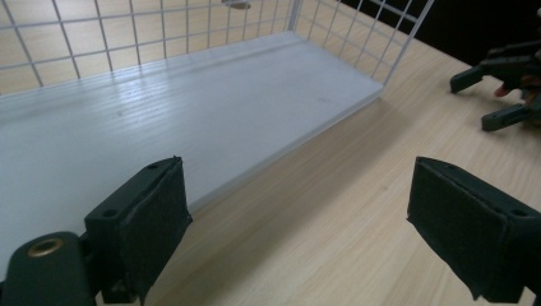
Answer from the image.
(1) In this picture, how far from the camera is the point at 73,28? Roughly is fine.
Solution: Its depth is about 306 mm.
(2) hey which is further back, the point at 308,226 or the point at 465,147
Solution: The point at 465,147, I'd say.
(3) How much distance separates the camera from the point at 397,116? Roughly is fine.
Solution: I'd estimate 310 mm.
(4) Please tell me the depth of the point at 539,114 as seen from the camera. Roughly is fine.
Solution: The depth is 292 mm.
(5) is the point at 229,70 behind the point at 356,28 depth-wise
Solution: no
